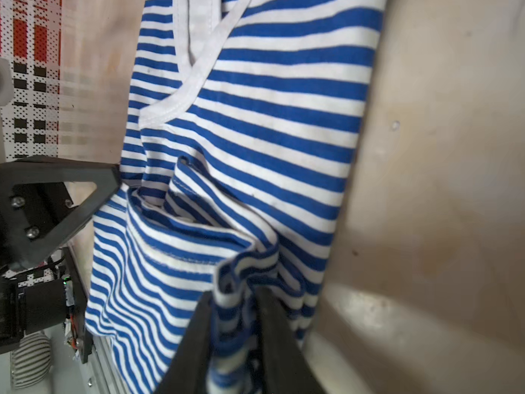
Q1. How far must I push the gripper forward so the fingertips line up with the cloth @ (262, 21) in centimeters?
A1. About 5.8 cm

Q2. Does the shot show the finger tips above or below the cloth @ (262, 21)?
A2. Below

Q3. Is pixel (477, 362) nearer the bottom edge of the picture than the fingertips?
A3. Yes

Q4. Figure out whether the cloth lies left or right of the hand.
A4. Right

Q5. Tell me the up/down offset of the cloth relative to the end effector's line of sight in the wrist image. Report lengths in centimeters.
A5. 9.0 cm up

